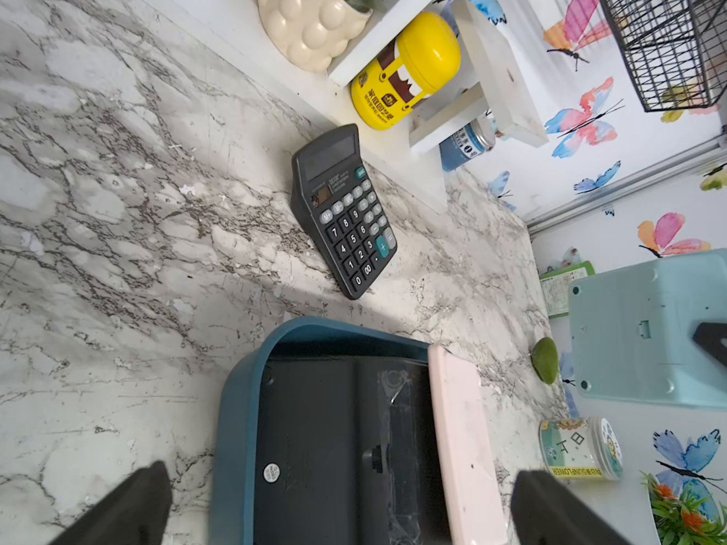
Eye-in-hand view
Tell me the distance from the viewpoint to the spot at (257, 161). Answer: approx. 33.7 centimeters
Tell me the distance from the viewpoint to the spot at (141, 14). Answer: approx. 29.3 centimeters
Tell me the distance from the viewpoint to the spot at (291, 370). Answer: approx. 23.9 centimeters
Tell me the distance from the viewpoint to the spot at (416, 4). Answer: approx. 37.5 centimeters
